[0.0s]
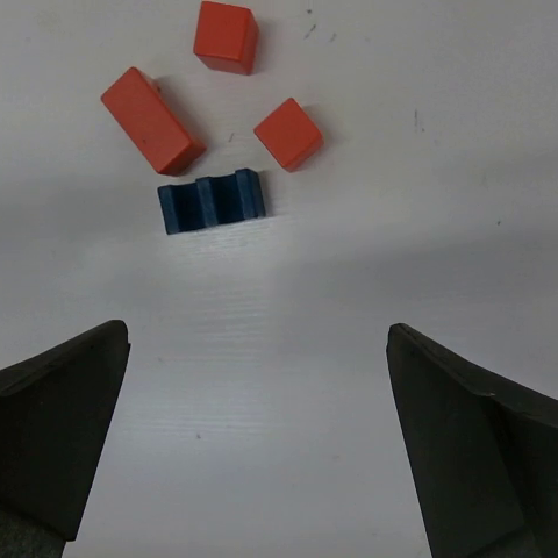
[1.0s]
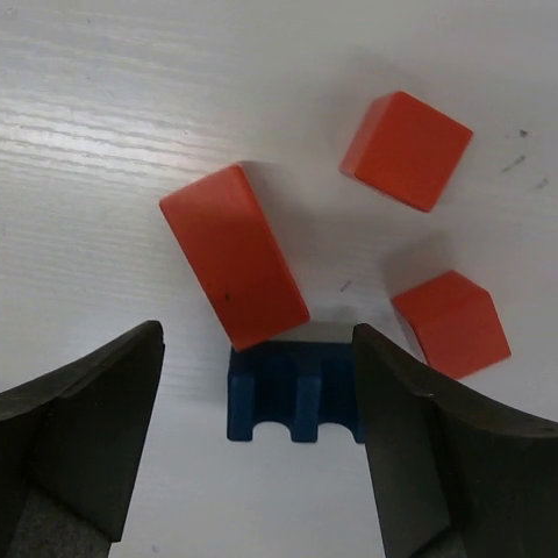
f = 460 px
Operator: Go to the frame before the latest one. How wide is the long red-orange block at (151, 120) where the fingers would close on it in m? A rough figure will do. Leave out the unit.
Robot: 0.03
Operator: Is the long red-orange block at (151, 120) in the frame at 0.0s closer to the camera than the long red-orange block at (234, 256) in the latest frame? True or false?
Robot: false
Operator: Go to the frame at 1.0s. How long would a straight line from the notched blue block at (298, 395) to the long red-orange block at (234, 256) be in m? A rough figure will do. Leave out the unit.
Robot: 0.06
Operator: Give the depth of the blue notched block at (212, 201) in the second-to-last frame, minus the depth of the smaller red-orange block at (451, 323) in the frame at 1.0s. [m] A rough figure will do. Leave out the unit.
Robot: 0.11
